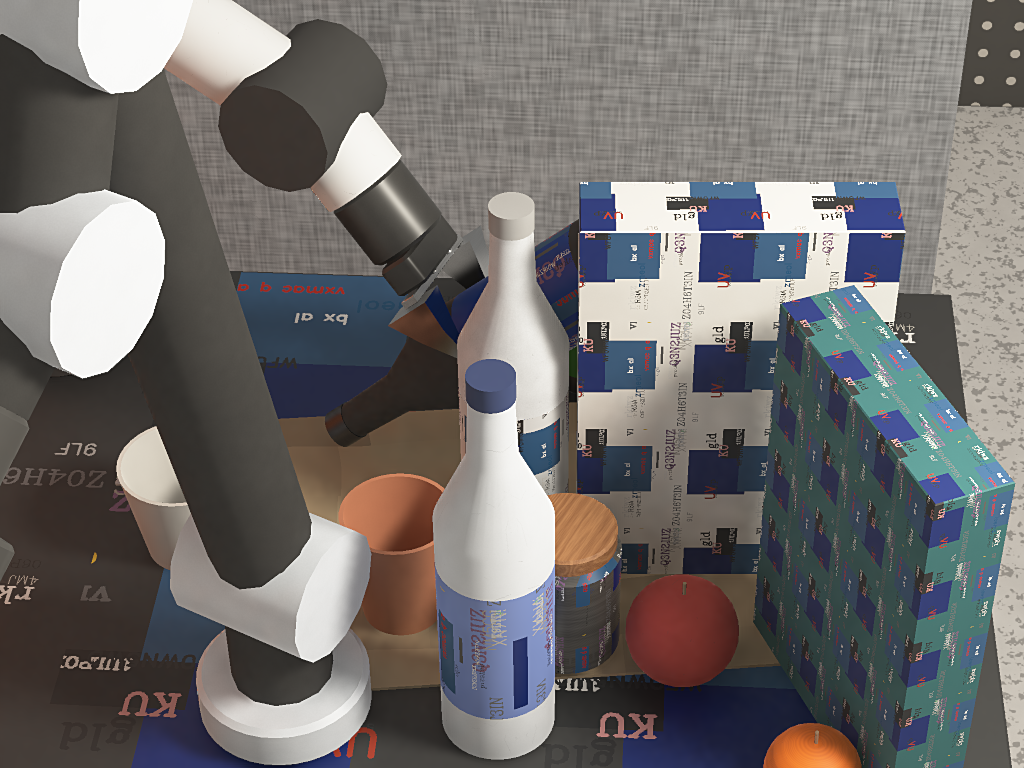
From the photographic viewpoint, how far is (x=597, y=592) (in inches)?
58.64

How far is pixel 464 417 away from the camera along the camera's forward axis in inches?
60.66

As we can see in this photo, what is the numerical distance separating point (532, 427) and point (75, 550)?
1.200ft

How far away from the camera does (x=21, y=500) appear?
66.23 inches

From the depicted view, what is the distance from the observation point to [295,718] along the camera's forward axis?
146.7cm

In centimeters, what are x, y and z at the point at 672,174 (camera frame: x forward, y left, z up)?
(200.5, -14.3, 18.7)

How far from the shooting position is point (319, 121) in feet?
5.009

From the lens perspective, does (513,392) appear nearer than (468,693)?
Yes

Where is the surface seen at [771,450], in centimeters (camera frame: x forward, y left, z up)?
(146.3, -16.9, -4.3)

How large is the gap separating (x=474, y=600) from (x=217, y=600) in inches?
6.46

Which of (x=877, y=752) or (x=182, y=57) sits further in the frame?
(x=182, y=57)

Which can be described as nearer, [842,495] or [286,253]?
[842,495]

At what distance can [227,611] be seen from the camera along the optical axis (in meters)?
1.413

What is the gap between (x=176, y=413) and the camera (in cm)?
126.0

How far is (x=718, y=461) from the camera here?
1.540 m

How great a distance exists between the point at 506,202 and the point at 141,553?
0.407 meters

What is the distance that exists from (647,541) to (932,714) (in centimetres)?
28.4
